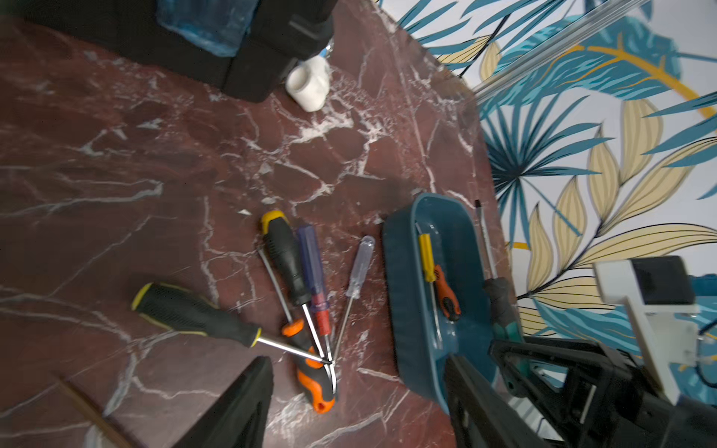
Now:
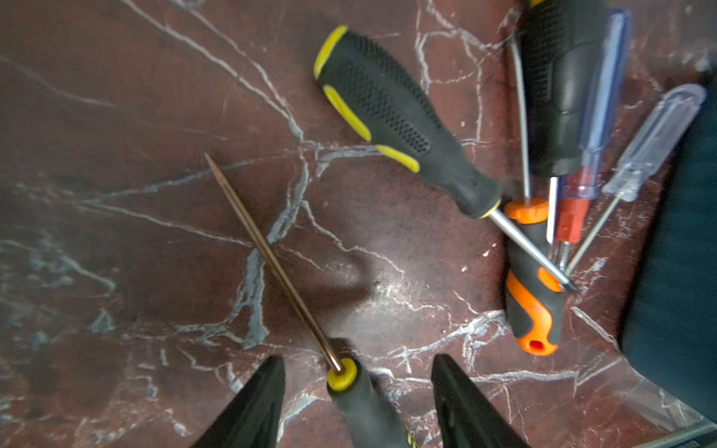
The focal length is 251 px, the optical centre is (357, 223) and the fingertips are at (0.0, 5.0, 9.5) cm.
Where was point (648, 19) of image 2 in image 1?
[338, 213]
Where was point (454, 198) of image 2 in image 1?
[236, 340]
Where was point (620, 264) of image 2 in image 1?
[379, 330]
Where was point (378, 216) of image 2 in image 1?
[192, 366]
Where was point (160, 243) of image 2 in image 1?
out of view
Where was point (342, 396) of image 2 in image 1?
out of view
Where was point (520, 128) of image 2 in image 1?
[275, 286]
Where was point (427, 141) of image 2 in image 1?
[203, 323]
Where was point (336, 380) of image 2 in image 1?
out of view
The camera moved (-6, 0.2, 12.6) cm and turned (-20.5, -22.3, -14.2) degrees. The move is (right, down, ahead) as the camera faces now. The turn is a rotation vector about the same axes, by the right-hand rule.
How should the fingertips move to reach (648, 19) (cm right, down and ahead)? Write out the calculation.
Same point in image 1: (338, 213)
Lens distortion: small
With the camera's turn undone = (338, 213) rotated by (20.5, 22.3, 14.2) degrees = (457, 122)
Shift in x = 457 - 648 = -191 px
Pixels from centre = 457 - 357 = 100 px
Depth = (focal length × move right - pixels from centre × move ahead) / shift = (251 × (-6) - 100 × 12.6) / (-191) = (-1506 - 1260) / (-191) = -2766 / (-191) = 14.5 cm
Right of the camera ≈ 16.8 cm
Down from the camera ≈ -11.0 cm
Offset = (right, down, depth) - fingertips = (16.8, -11.0, 14.5) - (0.0, 5.0, 9.5) = (16.8, -16.0, 5.0) cm
Would the fingertips close on that exact spot? no
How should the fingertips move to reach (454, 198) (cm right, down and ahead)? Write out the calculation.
Same point in image 1: (236, 340)
Lens distortion: small
With the camera's turn undone = (236, 340) rotated by (20.5, 22.3, 14.2) degrees = (336, 220)
Shift in x = 336 - 454 = -118 px
Pixels from centre = 336 - 357 = -21 px
Depth = (focal length × move right - pixels from centre × move ahead) / shift = (251 × (-6) - (-21) × 12.6) / (-118) = (-1506 - (-264.6)) / (-118) = -1241.4 / (-118) = 10.5 cm
Right of the camera = (x - centre x) × depth / focal length = (454 - 357) × 10.5 / 251 = 4.1 cm
Down from the camera = (y - centre y) × depth / focal length = (198 - 223) × 10.5 / 251 = -1.0 cm
Offset = (right, down, depth) - fingertips = (4.1, -1.0, 10.5) - (0.0, 5.0, 9.5) = (4.1, -6.0, 1.0) cm
Would the fingertips close on that exact spot? no
